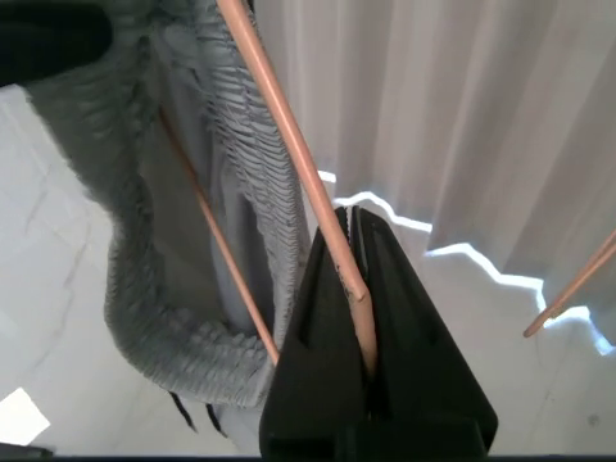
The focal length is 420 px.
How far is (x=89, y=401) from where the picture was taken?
3.570 ft

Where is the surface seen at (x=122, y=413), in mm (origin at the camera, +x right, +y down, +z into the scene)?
(-481, 475, 1069)

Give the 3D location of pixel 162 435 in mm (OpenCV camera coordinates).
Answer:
(-366, 515, 1034)

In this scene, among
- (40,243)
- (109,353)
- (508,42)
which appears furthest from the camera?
(40,243)

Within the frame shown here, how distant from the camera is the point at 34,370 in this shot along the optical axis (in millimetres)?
1146

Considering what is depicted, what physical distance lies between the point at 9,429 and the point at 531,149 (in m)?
1.499

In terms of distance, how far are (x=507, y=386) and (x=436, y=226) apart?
1.686 feet

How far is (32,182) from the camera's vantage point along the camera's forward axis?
5.683 ft

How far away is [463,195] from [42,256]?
1442mm

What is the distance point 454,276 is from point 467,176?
34.8 centimetres

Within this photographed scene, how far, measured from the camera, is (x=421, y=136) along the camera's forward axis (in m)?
1.230

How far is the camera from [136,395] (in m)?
1.104

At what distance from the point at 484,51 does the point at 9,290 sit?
1563 mm

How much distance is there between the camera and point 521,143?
1.049 metres

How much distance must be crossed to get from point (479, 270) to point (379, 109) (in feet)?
2.056

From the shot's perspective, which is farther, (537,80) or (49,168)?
(49,168)

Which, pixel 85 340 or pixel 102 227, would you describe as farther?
pixel 102 227

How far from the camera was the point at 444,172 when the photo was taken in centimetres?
124.1

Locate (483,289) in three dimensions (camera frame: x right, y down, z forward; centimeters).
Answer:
(56.7, 18.9, 132.1)

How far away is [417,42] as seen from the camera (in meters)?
1.062

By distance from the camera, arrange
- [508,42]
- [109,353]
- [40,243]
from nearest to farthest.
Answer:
[508,42], [109,353], [40,243]

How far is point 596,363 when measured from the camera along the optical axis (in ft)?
3.736
